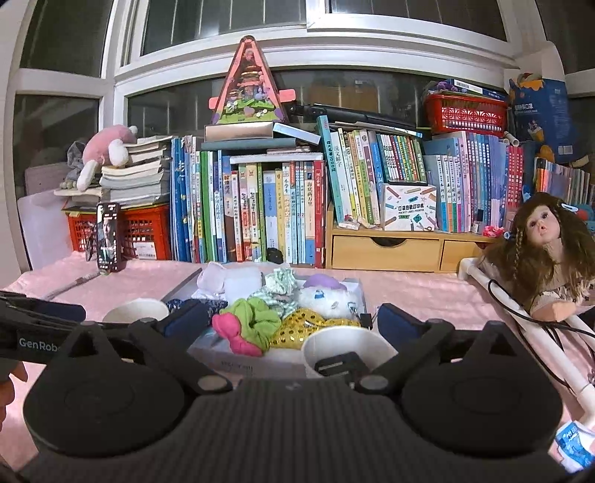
Looking at this photo, what's the depth of the spot at 382,240? Tell me briefly.

I'd say 55.3 cm.

Work out which of the spot at 162,294 and the spot at 427,240 is closer to the camera. Tell me briefly.

The spot at 162,294.

Is the spot at 516,236 less than 65 cm out from the lens? (Y/N)

Y

Find the distance between the spot at 68,175 and the camera. Tell me briefly.

The camera is 59.1 cm from the spot at 68,175.

Work out how far the spot at 516,236 is from the spot at 259,181. Tell me briefly.

approx 52.4 cm

